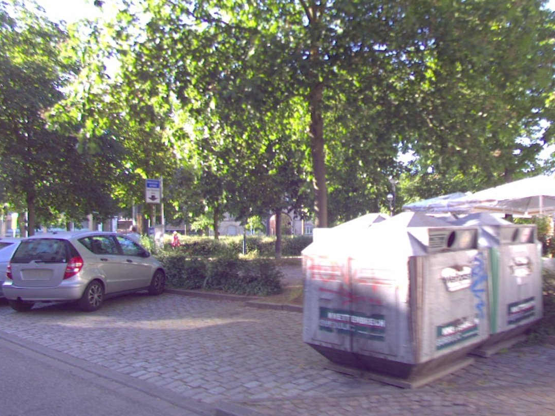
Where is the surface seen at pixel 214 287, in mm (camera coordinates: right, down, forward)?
(-1493, 1868, 12429)

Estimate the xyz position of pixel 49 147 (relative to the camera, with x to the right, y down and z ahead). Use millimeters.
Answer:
(-8168, -2114, 19544)

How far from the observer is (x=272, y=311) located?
9.67 meters

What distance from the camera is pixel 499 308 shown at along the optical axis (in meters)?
5.40

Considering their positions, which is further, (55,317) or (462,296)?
(55,317)

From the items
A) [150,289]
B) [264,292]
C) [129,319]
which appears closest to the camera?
[129,319]

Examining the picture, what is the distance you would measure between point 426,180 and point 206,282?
3034 centimetres

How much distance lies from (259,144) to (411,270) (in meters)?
7.92

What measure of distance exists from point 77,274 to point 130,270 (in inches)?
66.9

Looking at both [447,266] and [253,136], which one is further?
[253,136]

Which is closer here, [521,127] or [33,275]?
[521,127]

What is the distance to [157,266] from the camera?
43.0 feet

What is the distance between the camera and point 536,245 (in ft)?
20.0

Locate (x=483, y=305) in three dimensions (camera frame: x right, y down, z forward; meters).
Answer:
(2.14, 0.99, 5.10)

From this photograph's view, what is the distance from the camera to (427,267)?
4.50 m

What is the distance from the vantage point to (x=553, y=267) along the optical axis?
6.75m

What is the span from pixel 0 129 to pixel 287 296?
53.8 ft

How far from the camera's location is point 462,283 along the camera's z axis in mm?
4834

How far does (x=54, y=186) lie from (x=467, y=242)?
60.2 feet

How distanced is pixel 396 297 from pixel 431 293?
12.7 inches

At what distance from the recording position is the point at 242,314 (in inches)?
376

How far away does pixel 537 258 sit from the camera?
6.14 m

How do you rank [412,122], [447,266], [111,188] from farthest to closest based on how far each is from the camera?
[111,188], [412,122], [447,266]
